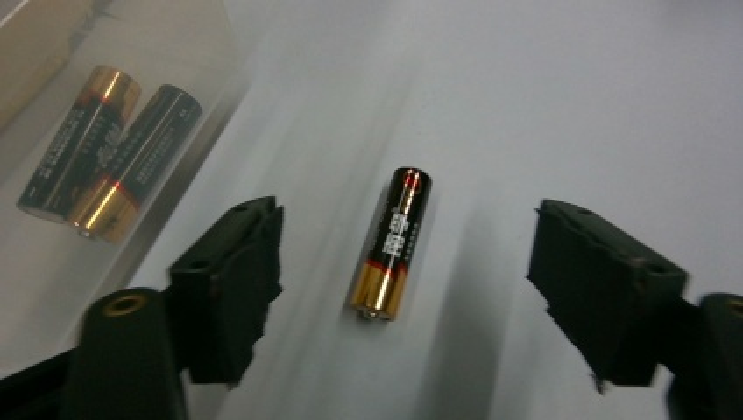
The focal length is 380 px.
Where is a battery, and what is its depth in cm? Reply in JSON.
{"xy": [382, 277], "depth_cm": 11.3}
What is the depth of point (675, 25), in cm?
17.4
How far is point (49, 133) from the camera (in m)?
0.152
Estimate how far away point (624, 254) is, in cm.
6.7
